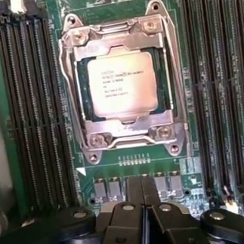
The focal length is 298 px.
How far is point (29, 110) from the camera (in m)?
0.206
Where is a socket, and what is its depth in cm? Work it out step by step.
Pixel: (124, 80)
Endpoints: (113, 21), (134, 146)
Size in pixels = √((134 − 113)² + (146 − 21)²) = 127 px
Real size ≈ 8.3 cm
Distance = focal length × real size / size in pixels = 298 × 8.3 / 127 = 19.5 cm
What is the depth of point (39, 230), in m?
0.093
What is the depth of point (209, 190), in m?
0.196
